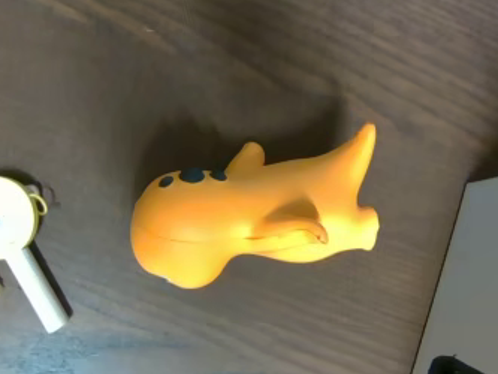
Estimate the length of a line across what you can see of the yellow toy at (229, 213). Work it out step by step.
Actual size ≈ 13.1 cm
Endpoints: (131, 235), (360, 184)
Size in pixels = √((360 - 131)² + (235 - 184)²) = 235 px
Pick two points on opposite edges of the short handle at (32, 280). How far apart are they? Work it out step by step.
Actual size ≈ 5.2 cm
Endpoints: (15, 251), (59, 326)
Size in pixels = √((59 - 15)² + (326 - 251)²) = 87 px
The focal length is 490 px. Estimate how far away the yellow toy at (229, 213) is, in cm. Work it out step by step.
Depth = focal length · actual size / size in pixels = 490 · 13.1 / 235 = 27.3 cm
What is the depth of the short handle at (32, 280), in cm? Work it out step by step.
Depth = focal length · actual size / size in pixels = 490 · 5.2 / 87 = 29.3 cm
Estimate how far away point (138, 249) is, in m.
0.27
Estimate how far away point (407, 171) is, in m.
0.34
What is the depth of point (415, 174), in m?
0.34
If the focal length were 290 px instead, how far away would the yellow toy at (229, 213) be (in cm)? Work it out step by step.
Depth = focal length · actual size / size in pixels = 290 · 13.1 / 235 = 16.2 cm
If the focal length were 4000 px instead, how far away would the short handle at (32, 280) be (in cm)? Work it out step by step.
Depth = focal length · actual size / size in pixels = 4000 · 5.2 / 87 = 239.1 cm
